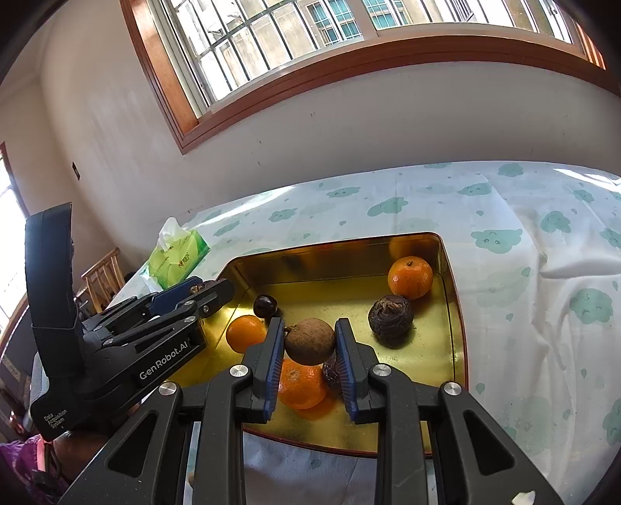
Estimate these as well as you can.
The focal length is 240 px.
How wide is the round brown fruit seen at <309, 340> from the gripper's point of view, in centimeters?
2.5 cm
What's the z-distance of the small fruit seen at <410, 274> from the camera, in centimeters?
19.0 cm
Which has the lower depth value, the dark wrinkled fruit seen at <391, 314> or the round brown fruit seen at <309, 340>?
The round brown fruit
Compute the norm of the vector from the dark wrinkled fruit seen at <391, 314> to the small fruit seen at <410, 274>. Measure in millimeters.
41 mm
